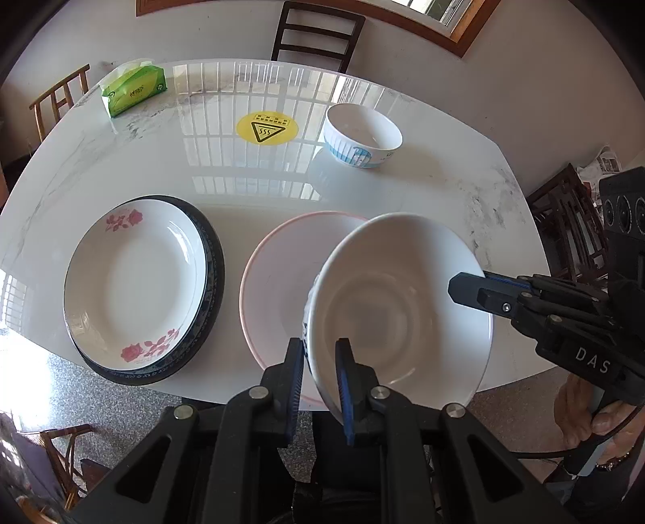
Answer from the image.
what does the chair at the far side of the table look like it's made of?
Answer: it looks like dark wood.
The glossy marble-look table @ (250, 177) vs the white bowl @ (386, 306): is the first one farther from the camera? (yes/no)
Answer: yes
Find the depth of point (294, 72). A rough figure will do.
Answer: 17 inches
What's the distance to the pink-rimmed plate @ (274, 282) from the camera position? A rough figure will do.
Answer: 7 inches
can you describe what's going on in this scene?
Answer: a black gripper is reaching over a shiny white table and seems to be holding the rim of a big white bowl. there are also some plates, a smaller bowl, a green packet and a yellow warning sticker on the table. chairs stand around it, and someone's hand is visible on the right.
The rose-printed plate @ (133, 282) and the desk @ (435, 189): which one is nearer to the camera?
Answer: the rose-printed plate
